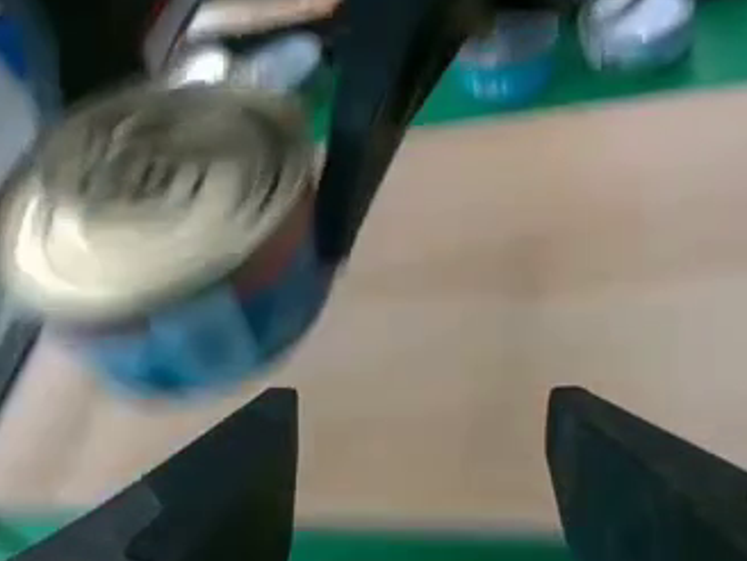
1. how much up/down does the arm need to go, in the gripper frame, to face the silver can at [151, 233] straight on
Use a full sentence.
Looking through the wrist camera, the vertical separation between the gripper's forward line and the silver can at [151, 233] is 0.9 centimeters up.
2. Which direction and how far sideways to align the fingertips with the gold lid? Use a full sentence.
Seen from the wrist camera, the gold lid is offset from the fingertips by 6.0 centimeters left.
3. I need to line up with the silver can at [151, 233]. How far sideways? Use a full sentence.
The side offset from the fingertips to the silver can at [151, 233] works out to 5.8 centimeters left.
4. in gripper frame, up/down to the gold lid? Use a full sentence.
The vertical component of the gold lid's offset from the gripper axis, in the wrist image, is 1.6 centimeters up.
5. Approach-axis distance from fingertips to the silver can at [151, 233], please. Use a full sentence.
Along the gripper's pointing direction, the silver can at [151, 233] lies ahead of the fingertips by 6.8 centimeters.
